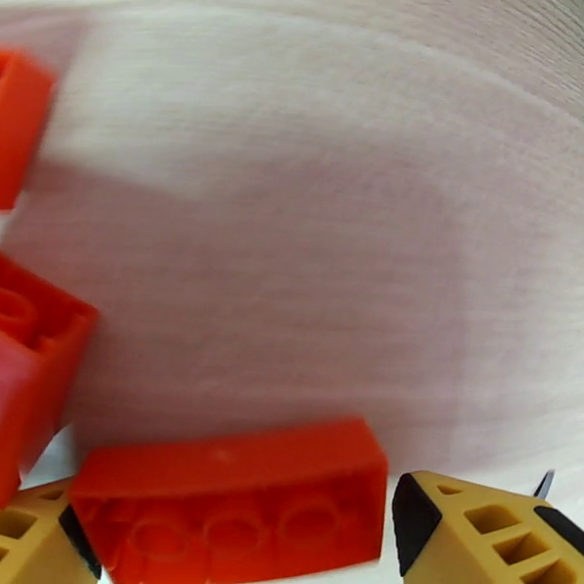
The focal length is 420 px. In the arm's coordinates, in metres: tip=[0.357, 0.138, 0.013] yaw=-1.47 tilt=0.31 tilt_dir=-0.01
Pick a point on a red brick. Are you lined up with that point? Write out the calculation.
Red brick: pixel (232, 478)
Going straight down, the gripper lands at: (253, 502)
Error right in the picture ≈ -0.004 m
Error up in the picture ≈ 0.018 m
Picture right, in the arm's axes = (cos(yaw), sin(yaw)) = (cos(-1.47), sin(-1.47)) = (0.101, -0.995)
Picture up, in the arm's axes = (-sin(yaw), cos(yaw)) = (0.995, 0.101)
Move = error right * picture right + error up * picture up = -0.004 * (0.101, -0.995) + 0.018 * (0.995, 0.101) = (0.018, 0.006) m
Goal = tip + move = (0.357, 0.138) + (0.018, 0.006) = (0.375, 0.144) m
Length of the move = sqrt(0.018^2 + 0.006^2) = 0.019 m
Lined up (within 0.02 m)? 0.019 < 0.02, so yes
